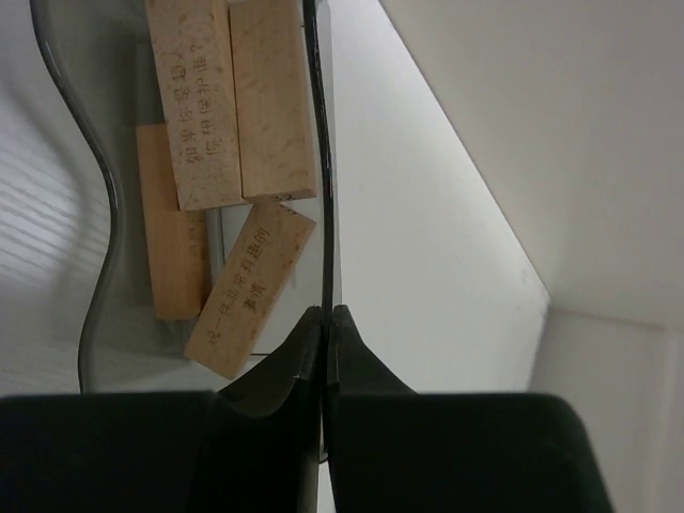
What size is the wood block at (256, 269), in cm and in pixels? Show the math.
Real size ≈ 6.7 cm
Opposite edges: (208, 367), (287, 208)
Size in pixels = √((287 − 208)² + (367 − 208)²) = 178 px
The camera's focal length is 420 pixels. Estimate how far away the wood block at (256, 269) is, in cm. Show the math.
Distance from the camera = focal length × real size / size in pixels = 420 × 6.7 / 178 = 15.8 cm
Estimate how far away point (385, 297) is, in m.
0.307
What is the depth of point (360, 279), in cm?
28.5
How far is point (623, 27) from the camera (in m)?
0.237
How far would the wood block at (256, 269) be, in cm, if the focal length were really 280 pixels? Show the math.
Distance from the camera = focal length × real size / size in pixels = 280 × 6.7 / 178 = 10.5 cm
